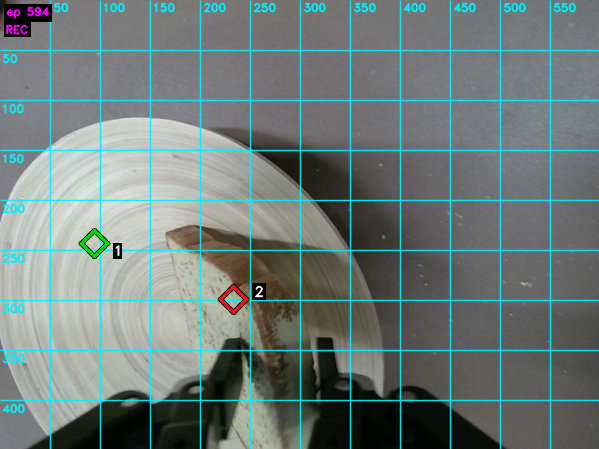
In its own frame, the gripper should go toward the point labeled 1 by 0.140 metres left and 0.035 metres up.
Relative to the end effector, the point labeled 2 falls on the left.
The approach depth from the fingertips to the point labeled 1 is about 0.107 metres.
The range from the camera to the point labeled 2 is 0.151 metres.
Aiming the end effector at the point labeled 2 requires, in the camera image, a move up.
